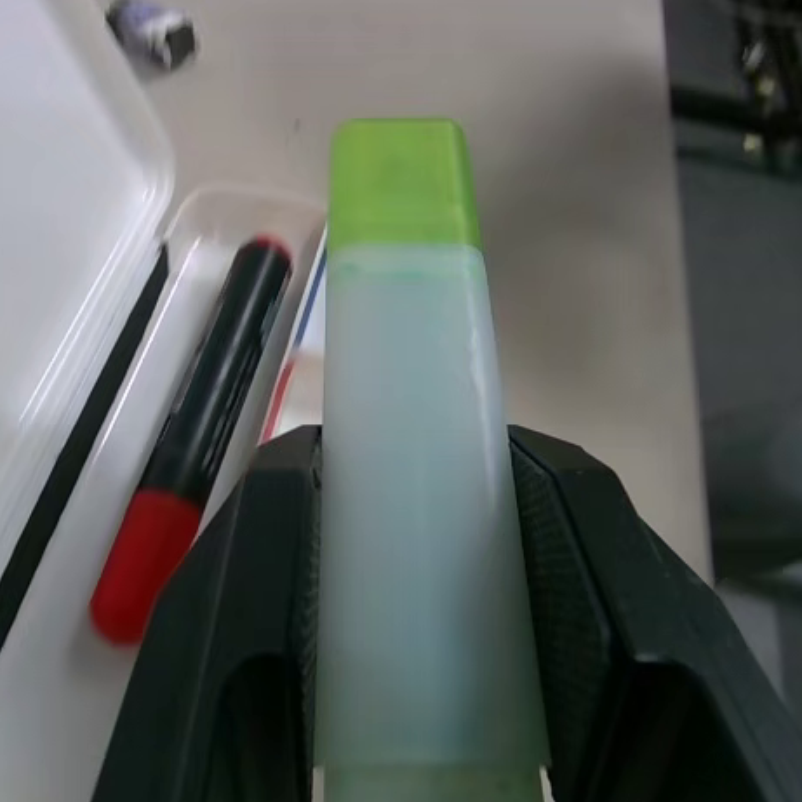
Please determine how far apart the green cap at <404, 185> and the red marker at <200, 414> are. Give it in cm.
Close to 9.8 centimeters.
